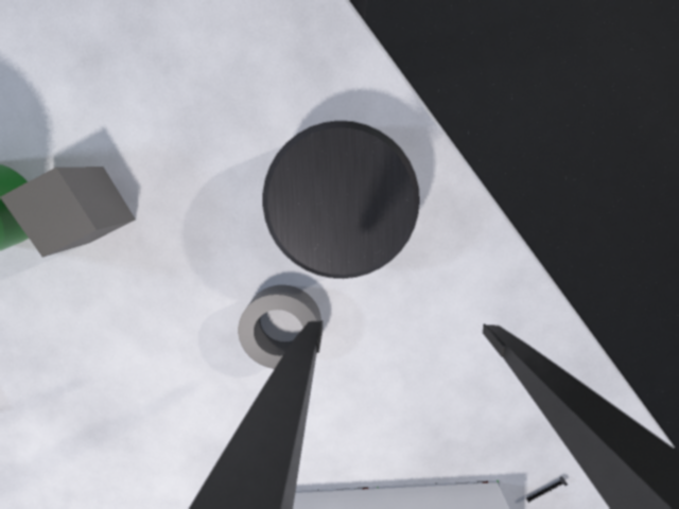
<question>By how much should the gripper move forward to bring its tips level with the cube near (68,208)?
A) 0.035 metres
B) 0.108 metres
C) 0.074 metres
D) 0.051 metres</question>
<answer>D</answer>
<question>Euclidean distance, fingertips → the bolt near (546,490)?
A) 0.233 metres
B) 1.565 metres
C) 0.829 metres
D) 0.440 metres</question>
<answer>A</answer>
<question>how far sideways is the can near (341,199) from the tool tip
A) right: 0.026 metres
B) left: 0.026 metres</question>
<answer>B</answer>
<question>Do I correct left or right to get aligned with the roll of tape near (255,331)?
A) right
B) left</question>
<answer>B</answer>
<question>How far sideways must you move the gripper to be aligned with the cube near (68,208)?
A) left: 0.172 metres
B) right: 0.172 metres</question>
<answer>A</answer>
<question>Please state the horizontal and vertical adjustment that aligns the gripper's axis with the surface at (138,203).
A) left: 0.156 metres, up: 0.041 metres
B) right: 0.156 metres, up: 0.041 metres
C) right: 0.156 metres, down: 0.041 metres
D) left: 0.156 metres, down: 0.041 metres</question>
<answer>A</answer>
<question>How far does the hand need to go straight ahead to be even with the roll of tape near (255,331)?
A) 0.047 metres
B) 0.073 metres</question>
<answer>B</answer>
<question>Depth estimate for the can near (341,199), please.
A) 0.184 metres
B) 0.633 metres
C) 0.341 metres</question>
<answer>A</answer>
